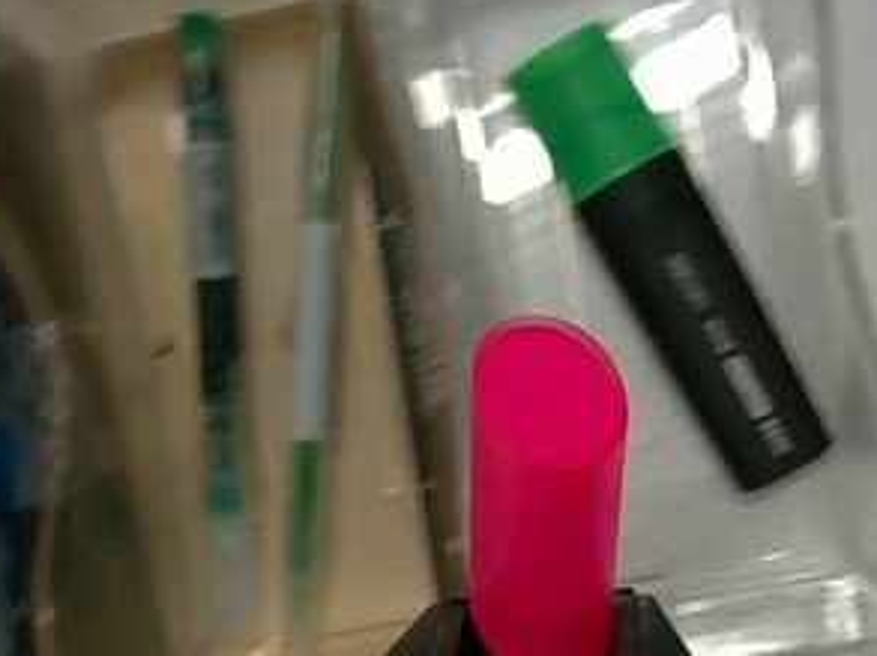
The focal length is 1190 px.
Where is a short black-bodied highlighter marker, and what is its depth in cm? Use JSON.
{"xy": [636, 196], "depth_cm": 25.2}
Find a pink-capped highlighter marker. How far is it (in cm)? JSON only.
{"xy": [552, 396], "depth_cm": 11.8}
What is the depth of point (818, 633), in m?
0.276
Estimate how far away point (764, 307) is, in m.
0.257
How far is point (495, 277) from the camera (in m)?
0.267
